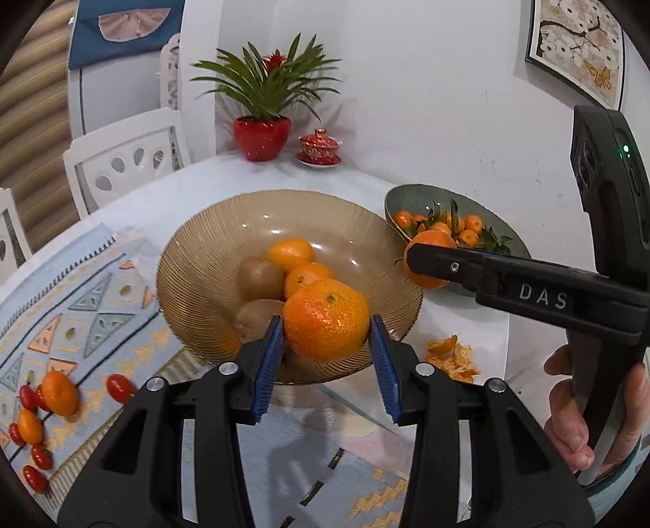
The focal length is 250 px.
Input: the spot at (142, 226) vs the spot at (279, 105), which is further away
Answer in a sentence.
Output: Of the spot at (142, 226) and the spot at (279, 105), the more distant from the viewpoint is the spot at (279, 105).
Input: In this photo, does the spot at (311, 204) lie less than 10 cm from the point the shot was taken from? Yes or no?
Output: No
Input: Estimate how far from the lens the spot at (356, 112) is. Answer in a sentence.
Output: The spot at (356, 112) appears at a camera distance of 56.0 cm.
Input: I'm trying to tell which is farther from the camera, the spot at (129, 131) or the spot at (536, 316). Answer in a sentence.
Output: Seen from the camera, of the spot at (129, 131) and the spot at (536, 316) the further one is the spot at (129, 131).
Input: Find the depth of the spot at (419, 408). Tell me briefly.
Output: The depth of the spot at (419, 408) is 6.3 cm.
Input: What's the 3D distance the spot at (129, 131) to the spot at (419, 408)? Answer in a sentence.
Output: From the spot at (129, 131) to the spot at (419, 408) it is 75.6 cm.
Input: I need the actual distance from the spot at (536, 316) to the spot at (279, 105), not the on-screen one. Answer in a sentence.
Output: The distance from the spot at (536, 316) to the spot at (279, 105) is 64.3 cm.
